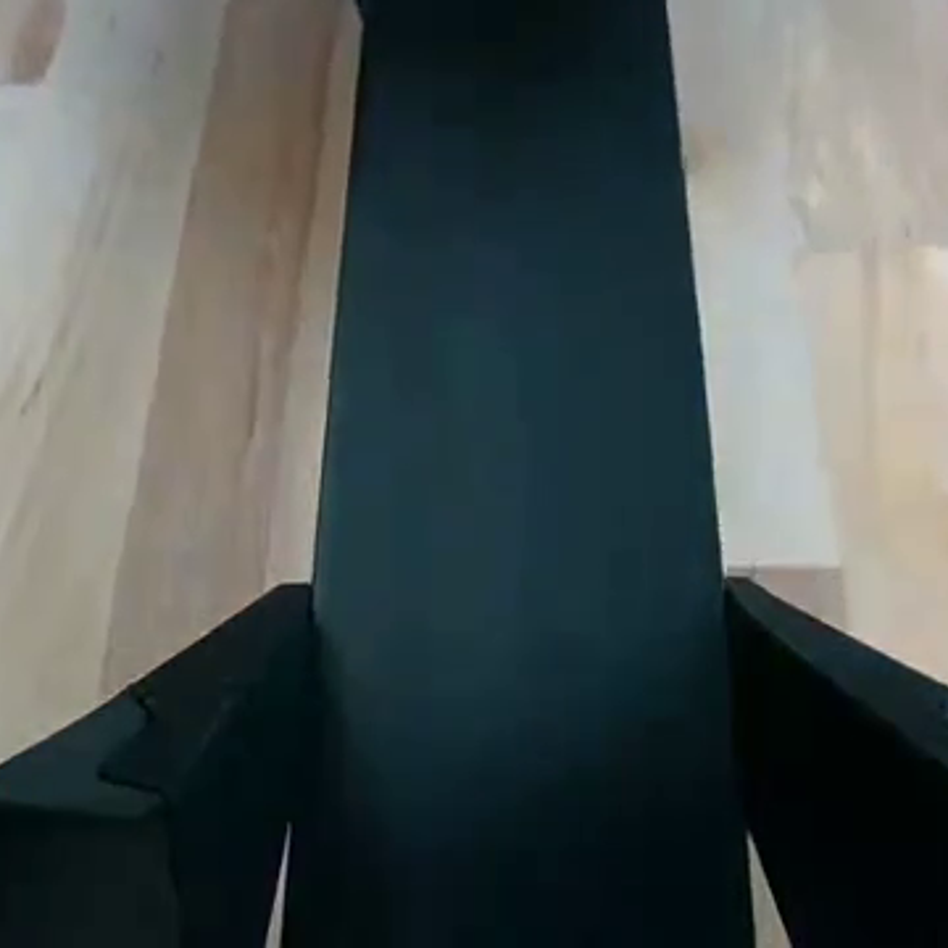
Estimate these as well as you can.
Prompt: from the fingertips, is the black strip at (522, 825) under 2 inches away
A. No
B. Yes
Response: B.

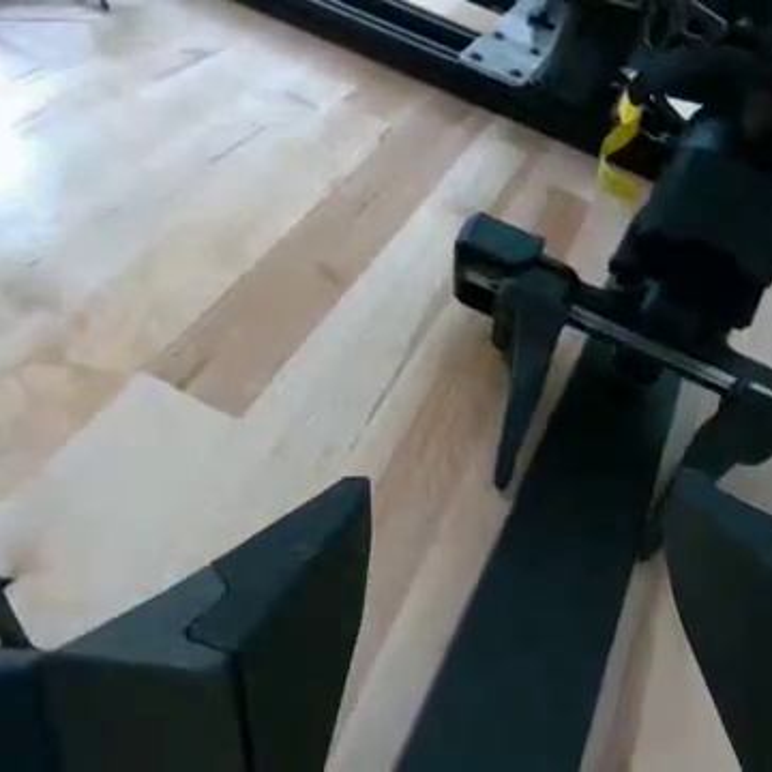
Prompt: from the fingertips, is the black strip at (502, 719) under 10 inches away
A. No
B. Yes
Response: B.

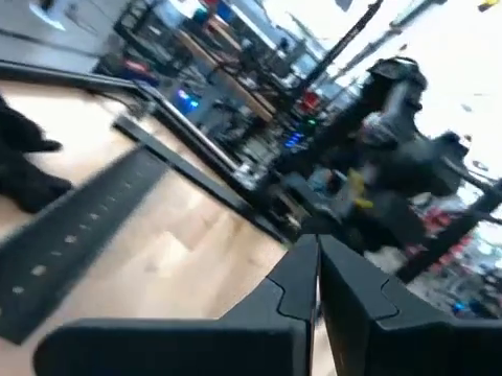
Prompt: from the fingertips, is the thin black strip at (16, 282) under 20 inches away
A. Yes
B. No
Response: A.

